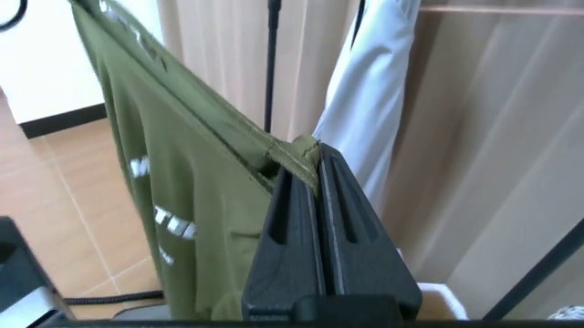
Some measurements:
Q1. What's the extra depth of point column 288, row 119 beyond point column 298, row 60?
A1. 17.7 centimetres.

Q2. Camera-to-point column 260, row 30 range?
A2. 99.3 centimetres.

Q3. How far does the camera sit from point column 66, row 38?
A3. 149.2 centimetres.

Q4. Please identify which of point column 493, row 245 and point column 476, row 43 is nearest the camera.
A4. Point column 476, row 43.

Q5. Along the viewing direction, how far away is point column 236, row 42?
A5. 108.1 centimetres.

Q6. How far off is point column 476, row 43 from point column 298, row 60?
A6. 50.8 centimetres.

